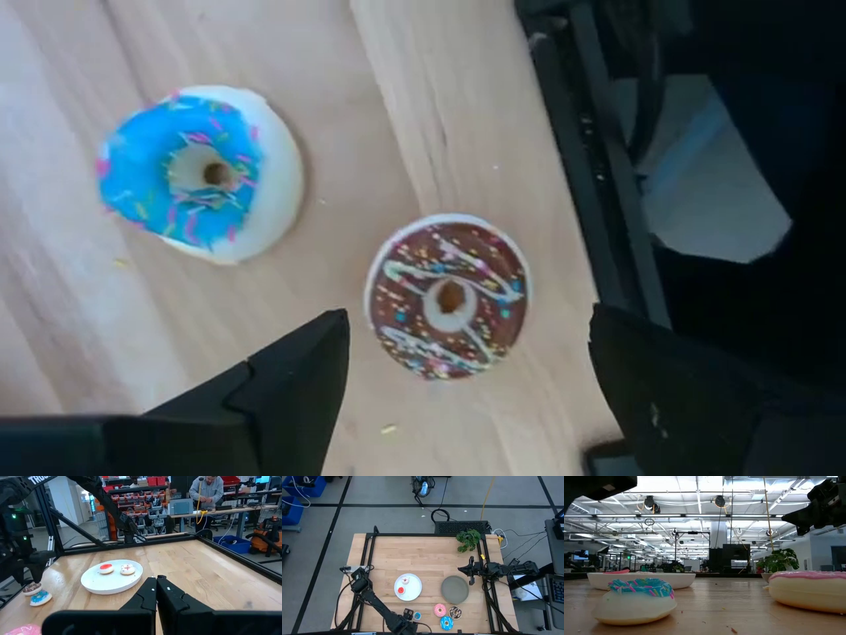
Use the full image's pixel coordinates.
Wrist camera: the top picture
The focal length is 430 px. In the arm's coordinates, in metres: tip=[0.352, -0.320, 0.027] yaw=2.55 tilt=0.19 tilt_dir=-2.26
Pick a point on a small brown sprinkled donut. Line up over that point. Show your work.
Small brown sprinkled donut: at (447, 298)
Spot straight below the gripper: (462, 305)
Offset right in the picture ≈ -0.004 m
Offset up in the picture ≈ 0.002 m
Picture right, in the arm's axes = (cos(yaw), sin(yaw)) = (cos(2.55), sin(2.55)) = (-0.830, 0.558)
Picture up, in the arm's axes = (-sin(yaw), cos(yaw)) = (-0.558, -0.830)
Move = offset right × picture right + offset up × picture up = -0.004 × (-0.830, 0.558) + 0.002 × (-0.558, -0.830) = (0.002, -0.004) m
Goal = tip + move = (0.352, -0.320) + (0.002, -0.004) = (0.354, -0.324) m
Distance to move = √(0.002² + (-0.004)²) = 0.004 m
Lined up already (within 0.02 m)? 0.004 < 0.02, so yes
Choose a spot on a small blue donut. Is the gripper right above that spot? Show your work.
Small blue donut: at (198, 172)
Spot straight below the gripper: (462, 305)
Offset right in the picture ≈ -0.076 m
Offset up in the picture ≈ 0.037 m
Picture right, in the arm's axes = (cos(yaw), sin(yaw)) = (cos(2.55), sin(2.55)) = (-0.830, 0.558)
Picture up, in the arm's axes = (-sin(yaw), cos(yaw)) = (-0.558, -0.830)
Move = offset right × picture right + offset up × picture up = -0.076 × (-0.830, 0.558) + 0.037 × (-0.558, -0.830) = (0.042, -0.073) m
Goal = tip + move = (0.352, -0.320) + (0.042, -0.073) = (0.394, -0.393) m
Distance to move = √(0.042² + (-0.073)²) = 0.084 m
Lined up (within 0.02 m)? 0.084 ≥ 0.02, so no
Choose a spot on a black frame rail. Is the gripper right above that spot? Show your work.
Black frame rail: at (602, 172)
Spot straight below the gripper: (462, 305)
Offset right in the picture ≈ 0.045 m
Offset up in the picture ≈ 0.036 m
Picture right, in the arm's axes = (cos(yaw), sin(yaw)) = (cos(2.55), sin(2.55)) = (-0.830, 0.558)
Picture up, in the arm's axes = (-sin(yaw), cos(yaw)) = (-0.558, -0.830)
Move = offset right × picture right + offset up × picture up = 0.045 × (-0.830, 0.558) + 0.036 × (-0.558, -0.830) = (-0.057, -0.005) m
Goal = tip + move = (0.352, -0.320) + (-0.057, -0.005) = (0.295, -0.325) m
Distance to move = √((-0.057)² + (-0.005)²) = 0.057 m
Lined up (within 0.02 m)? 0.057 ≥ 0.02, so no
